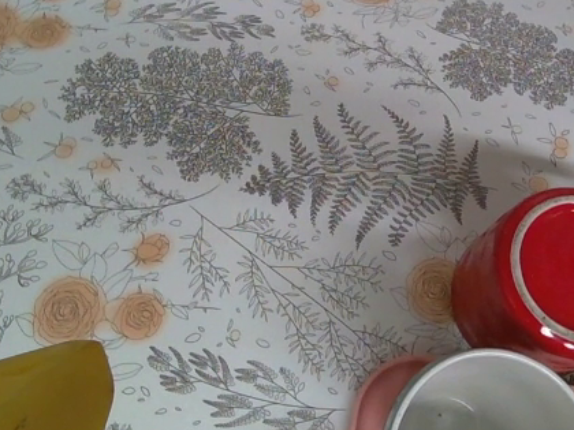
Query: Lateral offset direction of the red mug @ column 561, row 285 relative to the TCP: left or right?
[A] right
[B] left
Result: A
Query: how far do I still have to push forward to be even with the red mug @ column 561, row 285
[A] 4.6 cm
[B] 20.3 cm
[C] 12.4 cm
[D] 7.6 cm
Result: C
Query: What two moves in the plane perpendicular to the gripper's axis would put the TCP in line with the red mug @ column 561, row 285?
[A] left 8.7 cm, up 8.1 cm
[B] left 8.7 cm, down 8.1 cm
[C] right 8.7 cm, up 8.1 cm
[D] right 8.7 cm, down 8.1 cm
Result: D
